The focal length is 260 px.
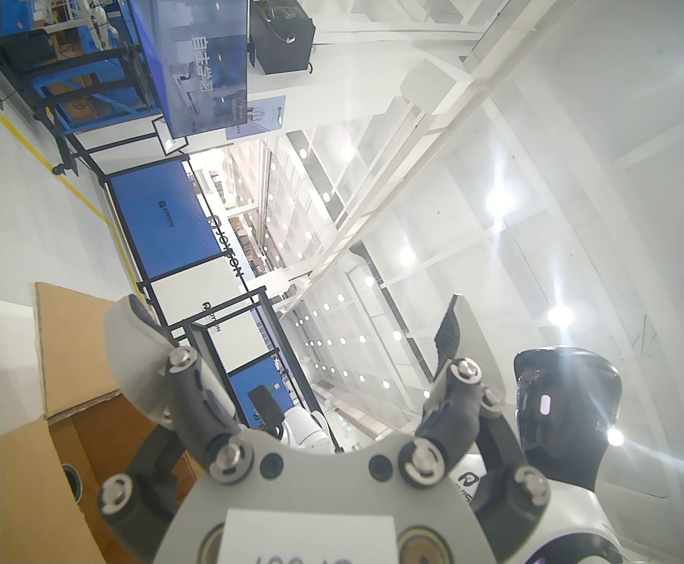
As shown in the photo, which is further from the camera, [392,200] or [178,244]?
[392,200]

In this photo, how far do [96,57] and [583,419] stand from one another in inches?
123.44

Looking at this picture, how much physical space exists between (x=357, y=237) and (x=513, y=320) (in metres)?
3.706

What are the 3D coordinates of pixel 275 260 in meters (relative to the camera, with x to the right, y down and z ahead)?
(-1.380, -0.702, 6.874)

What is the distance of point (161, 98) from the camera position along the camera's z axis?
2.129 m

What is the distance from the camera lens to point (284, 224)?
22.656ft

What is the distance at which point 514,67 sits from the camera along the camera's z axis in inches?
147.16

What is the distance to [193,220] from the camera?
315.1 cm

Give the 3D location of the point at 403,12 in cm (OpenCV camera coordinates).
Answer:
(111.8, -399.7, 343.3)

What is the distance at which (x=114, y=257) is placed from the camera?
2.496m

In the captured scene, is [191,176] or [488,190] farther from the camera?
[488,190]

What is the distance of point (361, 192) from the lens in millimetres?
5752

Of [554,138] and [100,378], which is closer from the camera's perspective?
[100,378]

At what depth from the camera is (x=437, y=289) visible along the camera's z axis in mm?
5348

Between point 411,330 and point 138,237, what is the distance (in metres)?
5.366

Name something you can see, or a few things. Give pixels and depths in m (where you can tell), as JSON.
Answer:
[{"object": "hanging screen", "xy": [197, 64], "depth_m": 2.051}, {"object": "white sticker", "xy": [310, 534]}, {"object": "blue wall panels", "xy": [161, 225], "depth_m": 3.008}]

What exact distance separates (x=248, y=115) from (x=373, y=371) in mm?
6251

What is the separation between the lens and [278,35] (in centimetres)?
260.8
